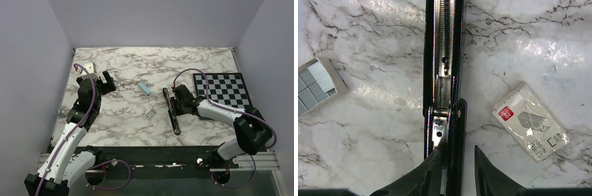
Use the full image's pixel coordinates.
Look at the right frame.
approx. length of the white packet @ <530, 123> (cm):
5.4
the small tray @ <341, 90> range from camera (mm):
159
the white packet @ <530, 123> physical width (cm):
3.0
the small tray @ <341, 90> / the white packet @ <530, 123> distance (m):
0.147
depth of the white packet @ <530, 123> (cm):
14.7
